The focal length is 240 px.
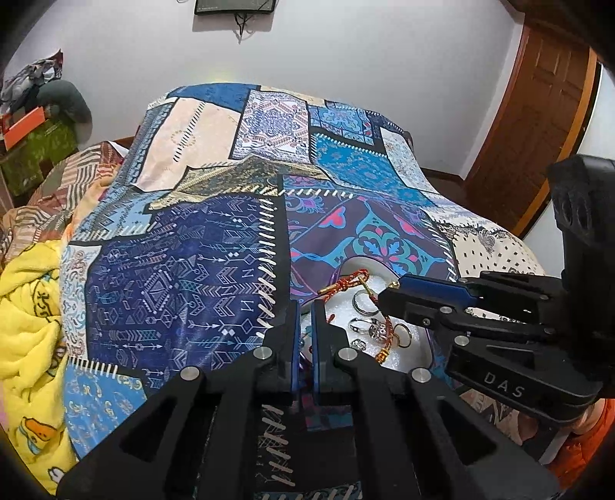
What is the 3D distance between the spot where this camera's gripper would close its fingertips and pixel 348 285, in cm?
3.8

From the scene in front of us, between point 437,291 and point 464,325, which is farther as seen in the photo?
point 437,291

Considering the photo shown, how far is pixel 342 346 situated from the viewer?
0.09m

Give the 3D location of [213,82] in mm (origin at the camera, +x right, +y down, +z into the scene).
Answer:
(-520, -904, 978)

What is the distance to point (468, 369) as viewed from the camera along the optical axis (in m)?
0.07

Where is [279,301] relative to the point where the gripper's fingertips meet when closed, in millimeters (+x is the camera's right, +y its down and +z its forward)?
(-21, 4, 39)

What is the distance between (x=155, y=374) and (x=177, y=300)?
0.06m

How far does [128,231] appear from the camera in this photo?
0.20m

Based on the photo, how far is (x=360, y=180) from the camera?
1.444 ft

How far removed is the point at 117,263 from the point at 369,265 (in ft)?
0.77

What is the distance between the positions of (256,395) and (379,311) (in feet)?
0.39

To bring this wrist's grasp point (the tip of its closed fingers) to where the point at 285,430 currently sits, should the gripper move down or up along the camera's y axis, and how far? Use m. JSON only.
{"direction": "down", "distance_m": 0.074}

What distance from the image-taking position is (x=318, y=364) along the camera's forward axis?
77mm

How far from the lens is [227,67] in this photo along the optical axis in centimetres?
93.7

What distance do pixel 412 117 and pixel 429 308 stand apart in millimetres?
1744

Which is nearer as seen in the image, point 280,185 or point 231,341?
point 231,341

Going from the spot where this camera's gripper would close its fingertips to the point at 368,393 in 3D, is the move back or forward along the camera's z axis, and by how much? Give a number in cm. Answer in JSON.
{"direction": "back", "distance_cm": 7.2}

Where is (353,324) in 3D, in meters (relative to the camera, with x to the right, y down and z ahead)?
(0.030, 0.051, 0.150)

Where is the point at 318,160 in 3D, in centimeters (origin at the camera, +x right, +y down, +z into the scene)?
(2.2, -18.9, 48.9)

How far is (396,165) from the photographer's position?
584 millimetres

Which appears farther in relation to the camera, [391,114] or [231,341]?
[391,114]

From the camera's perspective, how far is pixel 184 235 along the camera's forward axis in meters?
0.19

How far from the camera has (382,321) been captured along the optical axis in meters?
0.15

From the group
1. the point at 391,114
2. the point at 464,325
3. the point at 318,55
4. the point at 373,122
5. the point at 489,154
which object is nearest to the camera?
the point at 464,325

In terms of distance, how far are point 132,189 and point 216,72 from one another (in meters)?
1.10

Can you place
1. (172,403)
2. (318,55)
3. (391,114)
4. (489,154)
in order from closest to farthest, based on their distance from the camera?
(172,403) → (318,55) → (391,114) → (489,154)

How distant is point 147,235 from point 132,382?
14.4 cm
